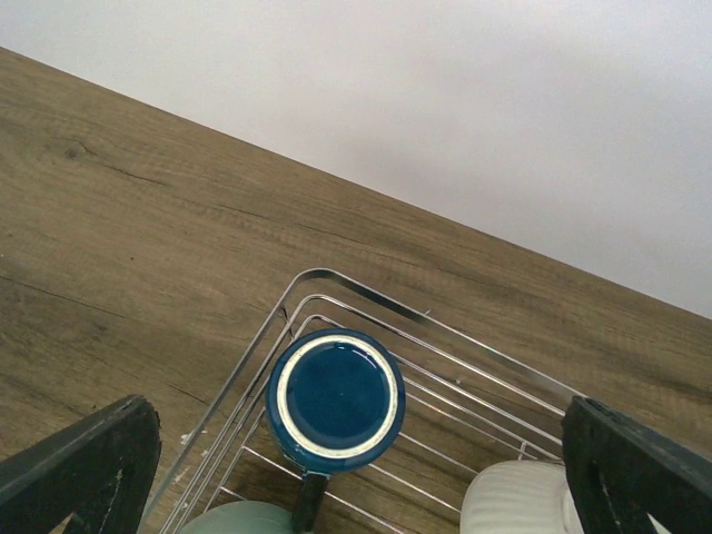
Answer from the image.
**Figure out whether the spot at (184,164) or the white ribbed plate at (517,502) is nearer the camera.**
white ribbed plate at (517,502)

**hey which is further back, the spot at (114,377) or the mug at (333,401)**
spot at (114,377)

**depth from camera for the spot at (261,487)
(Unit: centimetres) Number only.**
32.1

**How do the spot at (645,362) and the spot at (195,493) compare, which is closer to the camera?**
spot at (195,493)

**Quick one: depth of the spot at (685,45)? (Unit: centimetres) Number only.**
26.2

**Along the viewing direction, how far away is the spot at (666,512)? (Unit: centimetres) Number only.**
6.4

